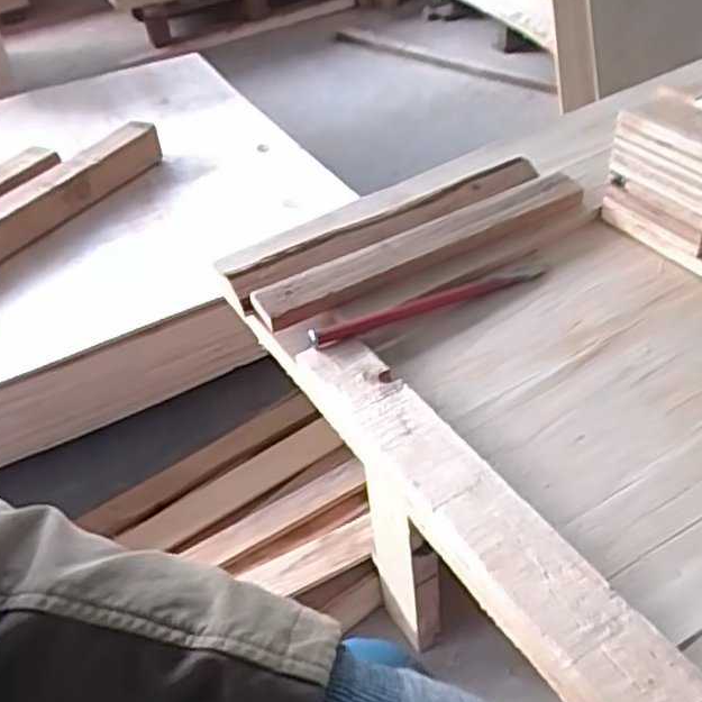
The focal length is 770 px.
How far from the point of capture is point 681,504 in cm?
53.4

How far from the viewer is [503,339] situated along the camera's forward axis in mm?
677

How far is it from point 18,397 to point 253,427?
1.202 ft

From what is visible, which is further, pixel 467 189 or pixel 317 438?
pixel 317 438

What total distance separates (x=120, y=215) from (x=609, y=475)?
4.049ft

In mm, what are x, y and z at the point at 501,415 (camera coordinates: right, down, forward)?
(120, 51, 612)

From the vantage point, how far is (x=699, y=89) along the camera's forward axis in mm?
1085

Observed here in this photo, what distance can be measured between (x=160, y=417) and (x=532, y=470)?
3.150 ft

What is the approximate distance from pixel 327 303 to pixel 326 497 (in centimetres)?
57.0

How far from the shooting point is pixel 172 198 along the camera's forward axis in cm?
158.2

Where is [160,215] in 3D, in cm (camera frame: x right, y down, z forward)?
(-38.2, -27.2, 154.3)

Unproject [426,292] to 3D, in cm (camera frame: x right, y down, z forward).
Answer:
(7.0, -5.4, 71.3)

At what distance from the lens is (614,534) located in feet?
1.71

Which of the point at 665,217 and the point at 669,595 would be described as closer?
the point at 669,595

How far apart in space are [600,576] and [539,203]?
440 mm

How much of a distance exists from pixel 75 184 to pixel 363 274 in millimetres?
963

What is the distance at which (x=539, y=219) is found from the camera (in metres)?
0.79

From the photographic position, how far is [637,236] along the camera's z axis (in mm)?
777

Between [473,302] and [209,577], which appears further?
[473,302]

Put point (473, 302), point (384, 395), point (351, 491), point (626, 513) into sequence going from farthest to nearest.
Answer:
point (351, 491)
point (473, 302)
point (384, 395)
point (626, 513)

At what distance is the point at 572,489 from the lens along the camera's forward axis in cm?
55.2

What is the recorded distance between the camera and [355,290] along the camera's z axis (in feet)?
2.32

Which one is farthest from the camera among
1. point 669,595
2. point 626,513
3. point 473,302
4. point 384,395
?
point 473,302
